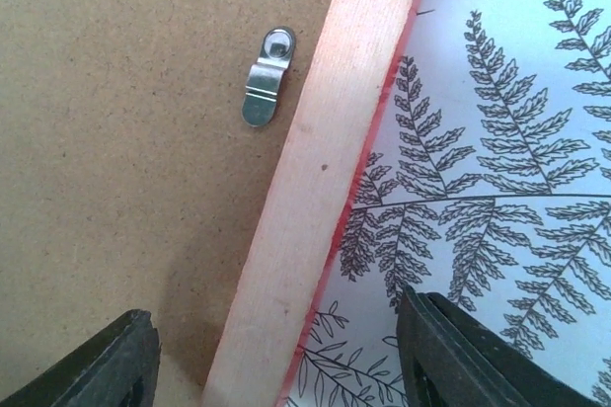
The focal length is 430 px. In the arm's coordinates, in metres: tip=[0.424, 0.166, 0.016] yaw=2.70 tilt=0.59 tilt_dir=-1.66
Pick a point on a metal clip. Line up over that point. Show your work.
Metal clip: at (269, 67)
Going straight down, the gripper lands at: (278, 333)
Offset right in the image: about 0.000 m
Offset up in the image: about 0.060 m
Image right, in the arm's axes = (cos(yaw), sin(yaw)) = (cos(2.70), sin(2.70)) = (-0.904, 0.427)
Image up, in the arm's axes = (-sin(yaw), cos(yaw)) = (-0.427, -0.904)
Move = offset right * image right + offset up * image up = 0.000 * (-0.904, 0.427) + 0.060 * (-0.427, -0.904) = (-0.026, -0.054) m
Goal = tip + move = (0.424, 0.166) + (-0.026, -0.054) = (0.398, 0.112) m
Length of the move = sqrt((-0.026)^2 + (-0.054)^2) = 0.060 m
Lined up before the move (within 0.02 m)? 0.060 >= 0.02, so no
